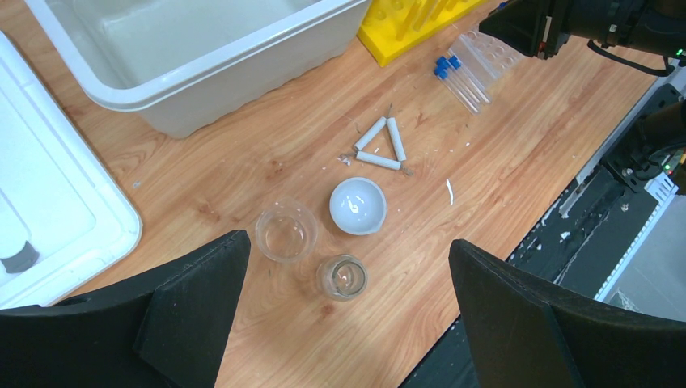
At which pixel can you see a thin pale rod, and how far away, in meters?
[448, 191], 0.440 meters

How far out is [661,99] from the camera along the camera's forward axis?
0.536 metres

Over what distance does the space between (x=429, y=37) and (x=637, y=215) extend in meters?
0.384

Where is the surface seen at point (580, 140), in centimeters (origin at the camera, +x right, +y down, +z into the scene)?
(33.3, -8.3, 49.8)

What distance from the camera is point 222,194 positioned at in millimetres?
387

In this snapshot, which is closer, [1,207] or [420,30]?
[1,207]

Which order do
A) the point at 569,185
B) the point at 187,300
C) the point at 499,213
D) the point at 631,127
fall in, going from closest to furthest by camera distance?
the point at 187,300 < the point at 499,213 < the point at 569,185 < the point at 631,127

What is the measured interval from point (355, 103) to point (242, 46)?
193 mm

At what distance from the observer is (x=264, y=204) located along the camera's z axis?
393 millimetres

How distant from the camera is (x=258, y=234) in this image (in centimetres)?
37.5

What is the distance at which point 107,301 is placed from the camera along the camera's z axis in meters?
0.073

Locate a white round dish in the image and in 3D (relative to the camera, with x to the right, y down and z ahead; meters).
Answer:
[357, 205], at (0.010, 0.009, 0.396)

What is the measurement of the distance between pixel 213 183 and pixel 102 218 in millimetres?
113

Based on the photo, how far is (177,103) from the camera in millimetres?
293

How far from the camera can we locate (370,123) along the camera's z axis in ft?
1.438

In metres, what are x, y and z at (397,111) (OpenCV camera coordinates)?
(0.062, -0.110, 0.449)

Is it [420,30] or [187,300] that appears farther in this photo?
[420,30]

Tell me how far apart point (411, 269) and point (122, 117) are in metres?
0.368

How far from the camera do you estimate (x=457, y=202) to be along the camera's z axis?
440 millimetres
